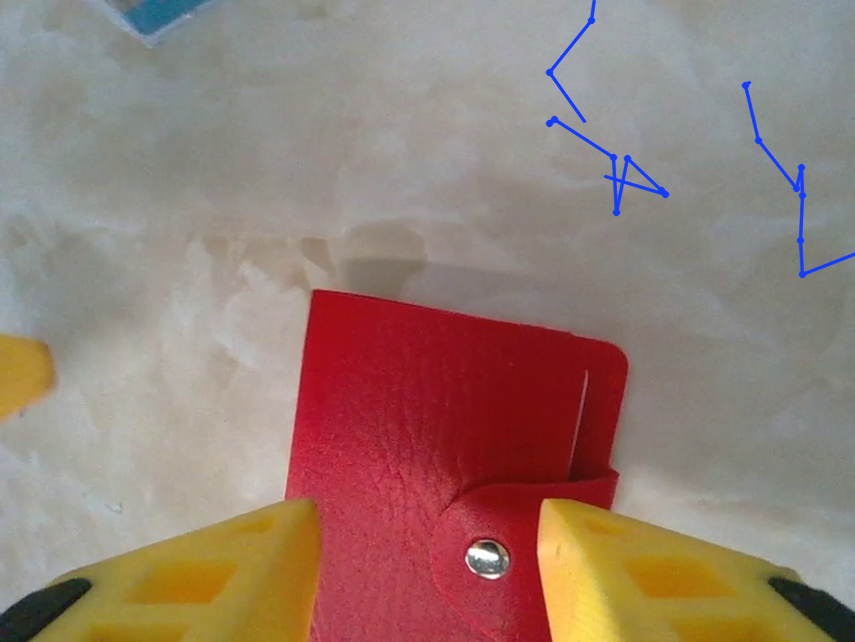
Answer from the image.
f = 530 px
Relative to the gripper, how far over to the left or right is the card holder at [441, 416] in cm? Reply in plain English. 0.3cm right, roughly.
